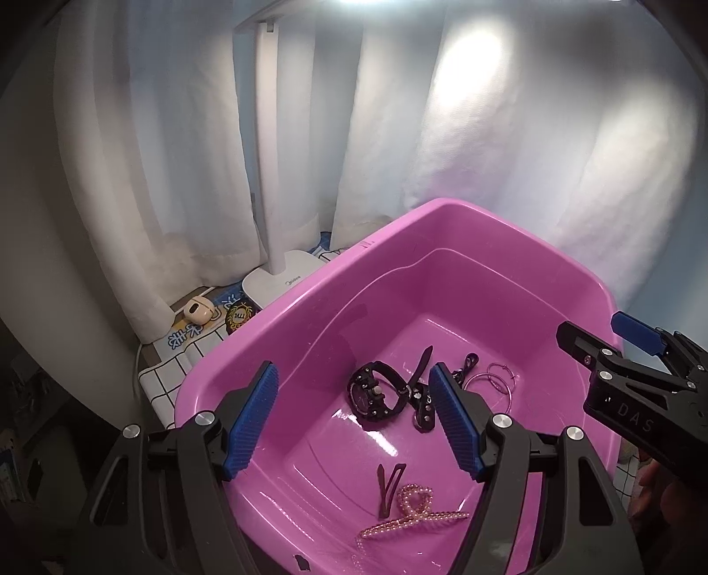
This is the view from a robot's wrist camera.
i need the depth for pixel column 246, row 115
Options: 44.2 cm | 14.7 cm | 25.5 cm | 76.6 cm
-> 25.5 cm
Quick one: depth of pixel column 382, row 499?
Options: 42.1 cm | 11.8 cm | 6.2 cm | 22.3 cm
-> 22.3 cm
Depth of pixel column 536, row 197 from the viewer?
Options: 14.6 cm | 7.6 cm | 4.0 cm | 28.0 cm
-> 28.0 cm
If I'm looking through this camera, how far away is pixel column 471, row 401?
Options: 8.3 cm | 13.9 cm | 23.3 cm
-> 8.3 cm
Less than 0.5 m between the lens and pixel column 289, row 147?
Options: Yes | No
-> Yes
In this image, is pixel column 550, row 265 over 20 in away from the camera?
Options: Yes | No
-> No
